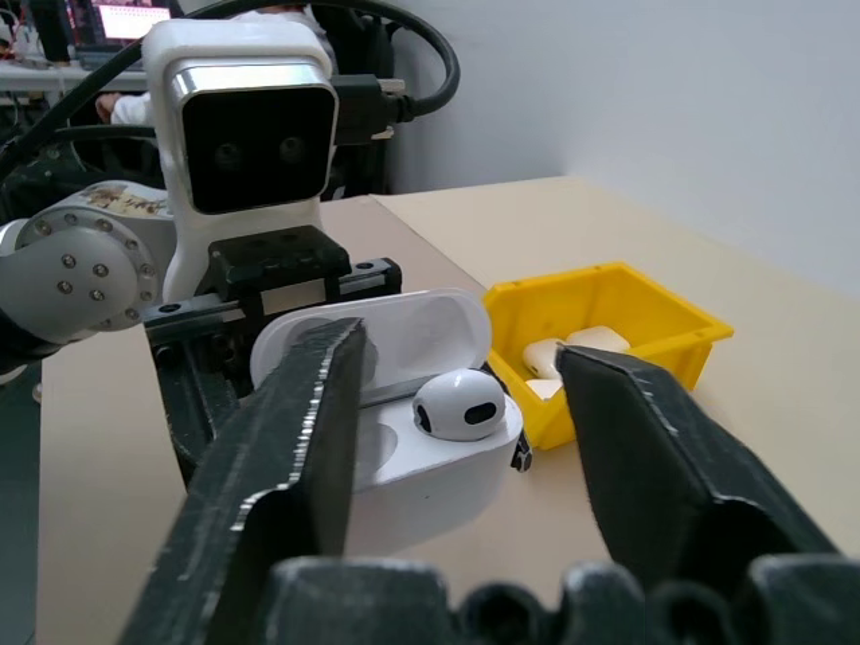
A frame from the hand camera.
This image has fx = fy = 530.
<question>How wide is the seated white earbud @ column 458, row 406, for grasping purposes?</question>
<answer>Roughly 1.9 centimeters.</answer>
<question>Depth estimate for the seated white earbud @ column 458, row 406, please.</question>
<answer>I'd estimate 10.8 centimeters.</answer>
